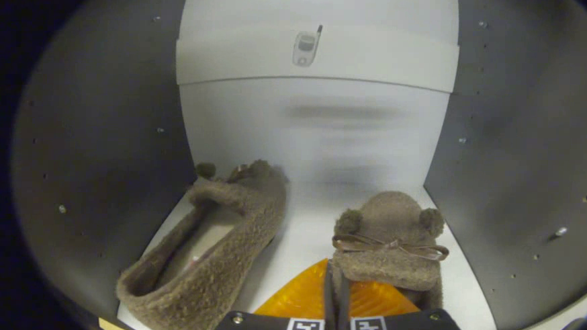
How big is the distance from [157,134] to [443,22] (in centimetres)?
36.9

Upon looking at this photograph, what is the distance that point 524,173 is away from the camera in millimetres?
88

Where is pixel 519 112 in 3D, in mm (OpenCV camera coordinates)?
(161, -49, 92)

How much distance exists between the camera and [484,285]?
106 millimetres

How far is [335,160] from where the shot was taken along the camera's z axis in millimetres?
280

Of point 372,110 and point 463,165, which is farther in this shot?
point 372,110

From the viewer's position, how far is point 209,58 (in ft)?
0.76

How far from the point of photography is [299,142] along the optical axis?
27.6 cm

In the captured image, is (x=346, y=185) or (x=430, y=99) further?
(x=346, y=185)

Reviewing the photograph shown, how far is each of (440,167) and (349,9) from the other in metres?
0.24

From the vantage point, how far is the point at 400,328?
4.8 centimetres

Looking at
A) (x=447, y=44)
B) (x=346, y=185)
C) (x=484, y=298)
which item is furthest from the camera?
(x=346, y=185)

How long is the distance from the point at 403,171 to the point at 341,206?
0.346 feet

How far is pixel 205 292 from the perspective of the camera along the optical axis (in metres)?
0.11

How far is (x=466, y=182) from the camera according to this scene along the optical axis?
169 mm

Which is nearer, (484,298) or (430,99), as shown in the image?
(484,298)

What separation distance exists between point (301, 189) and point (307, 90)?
14.2 cm

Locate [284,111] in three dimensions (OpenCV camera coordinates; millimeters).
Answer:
(-13, -73, 257)

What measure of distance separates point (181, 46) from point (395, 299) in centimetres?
35.2

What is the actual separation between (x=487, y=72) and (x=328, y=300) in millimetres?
238

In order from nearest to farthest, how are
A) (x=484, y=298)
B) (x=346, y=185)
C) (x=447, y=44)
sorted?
(x=484, y=298)
(x=447, y=44)
(x=346, y=185)

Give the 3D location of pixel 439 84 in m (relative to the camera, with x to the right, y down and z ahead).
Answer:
(0.163, -0.113, 0.199)

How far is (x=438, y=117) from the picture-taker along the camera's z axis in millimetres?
222
